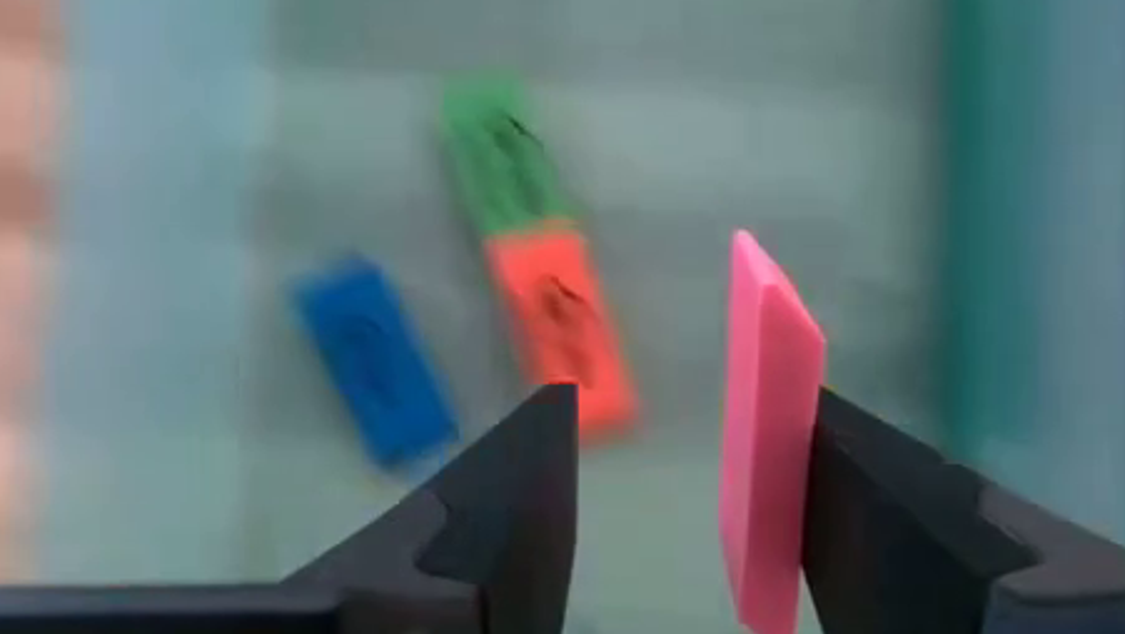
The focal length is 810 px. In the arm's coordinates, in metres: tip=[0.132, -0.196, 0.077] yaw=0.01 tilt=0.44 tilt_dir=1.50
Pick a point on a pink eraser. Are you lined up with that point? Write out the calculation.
Pink eraser: pixel (769, 438)
Where the gripper would land: (694, 415)
Offset right in the picture ≈ 0.006 m
Offset up in the picture ≈ -0.001 m
Picture right, in the arm's axes = (cos(yaw), sin(yaw)) = (cos(0.01), sin(0.01)) = (1.000, 0.010)
Picture up, in the arm's axes = (-sin(yaw), cos(yaw)) = (-0.010, 1.000)
Move = offset right × picture right + offset up × picture up = 0.006 × (1.000, 0.010) + (-0.001) × (-0.010, 1.000) = (0.006, -0.001) m
New position = tip + move = (0.132, -0.196) + (0.006, -0.001) = (0.138, -0.197) m
Distance to move = √(0.006² + (-0.001)²) = 0.006 m
Lined up (within 0.02 m)? 0.006 < 0.02, so yes
